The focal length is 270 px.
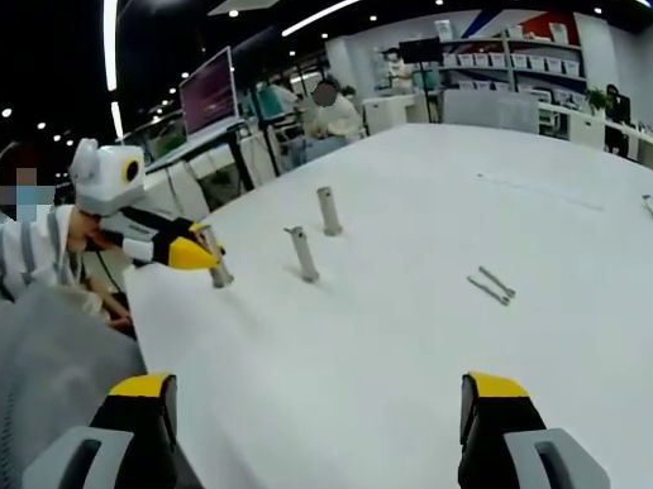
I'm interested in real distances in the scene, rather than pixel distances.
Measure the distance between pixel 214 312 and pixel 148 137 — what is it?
17.849 ft

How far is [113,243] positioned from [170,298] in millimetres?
146

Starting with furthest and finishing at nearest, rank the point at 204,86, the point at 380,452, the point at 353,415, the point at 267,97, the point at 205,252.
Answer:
the point at 267,97 > the point at 204,86 > the point at 205,252 > the point at 353,415 > the point at 380,452

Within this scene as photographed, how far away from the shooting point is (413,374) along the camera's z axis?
173mm

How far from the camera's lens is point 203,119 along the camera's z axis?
756mm

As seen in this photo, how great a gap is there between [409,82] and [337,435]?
4.837m

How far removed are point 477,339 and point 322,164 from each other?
622mm

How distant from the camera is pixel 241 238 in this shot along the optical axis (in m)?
0.436

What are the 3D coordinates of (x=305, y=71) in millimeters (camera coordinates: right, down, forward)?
(-392, -3769, 4936)

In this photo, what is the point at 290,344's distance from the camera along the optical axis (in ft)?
0.737

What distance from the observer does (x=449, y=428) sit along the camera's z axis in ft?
0.423

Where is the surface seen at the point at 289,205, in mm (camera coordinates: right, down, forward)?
(-71, -76, 511)

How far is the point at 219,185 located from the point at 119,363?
2.469 meters

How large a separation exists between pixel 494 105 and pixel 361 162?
0.698 metres

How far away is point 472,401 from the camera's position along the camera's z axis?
73 millimetres

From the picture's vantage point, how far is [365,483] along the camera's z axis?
11.1 cm

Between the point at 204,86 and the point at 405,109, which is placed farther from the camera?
the point at 405,109

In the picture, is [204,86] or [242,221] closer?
[242,221]

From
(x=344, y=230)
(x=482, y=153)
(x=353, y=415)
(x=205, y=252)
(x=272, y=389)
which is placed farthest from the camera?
(x=482, y=153)

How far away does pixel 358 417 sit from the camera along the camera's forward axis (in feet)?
0.505

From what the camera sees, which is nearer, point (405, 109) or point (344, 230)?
point (344, 230)

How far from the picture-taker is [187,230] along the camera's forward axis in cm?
25.4

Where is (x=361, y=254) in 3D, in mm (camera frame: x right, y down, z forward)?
(42, 12, 318)
